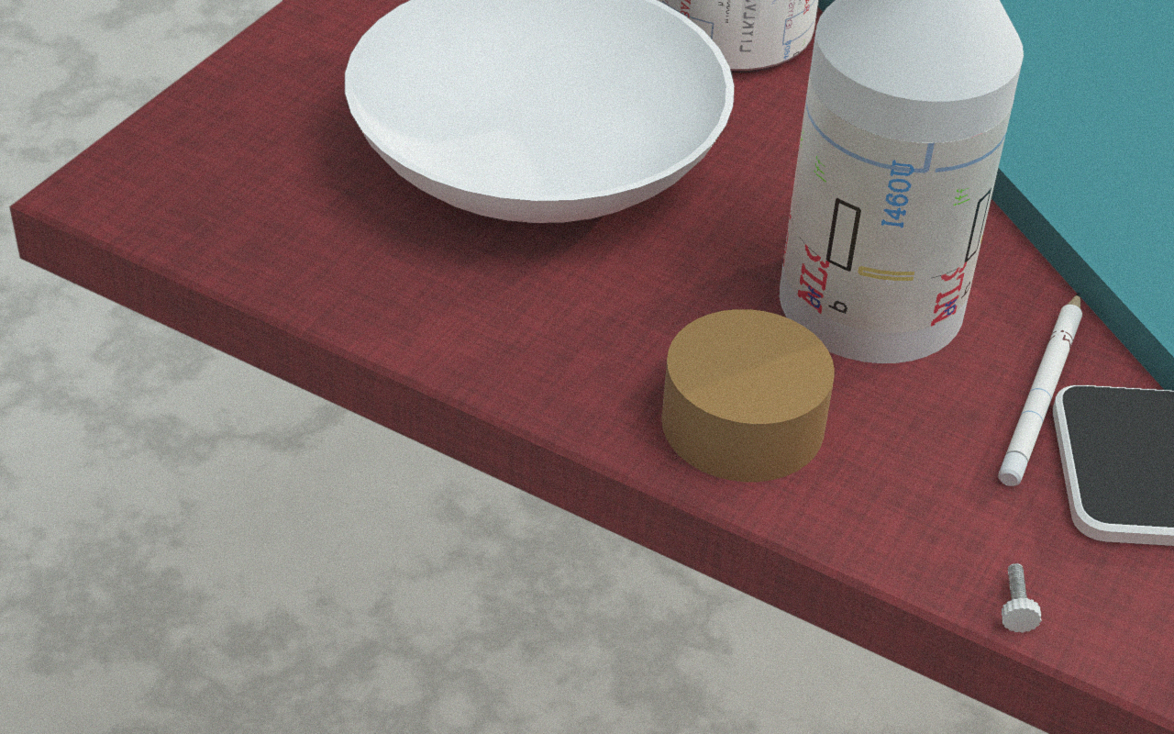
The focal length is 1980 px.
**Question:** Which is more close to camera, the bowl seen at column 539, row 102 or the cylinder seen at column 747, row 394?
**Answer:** the cylinder

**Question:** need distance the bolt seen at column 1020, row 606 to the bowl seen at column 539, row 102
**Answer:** around 311 millimeters

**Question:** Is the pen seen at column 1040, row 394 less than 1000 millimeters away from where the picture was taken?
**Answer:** yes

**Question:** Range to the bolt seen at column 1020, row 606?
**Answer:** around 616 millimeters

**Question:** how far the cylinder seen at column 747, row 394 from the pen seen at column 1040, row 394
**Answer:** around 111 millimeters

